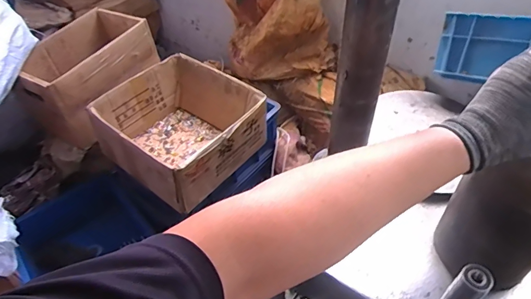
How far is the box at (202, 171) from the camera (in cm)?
92.8
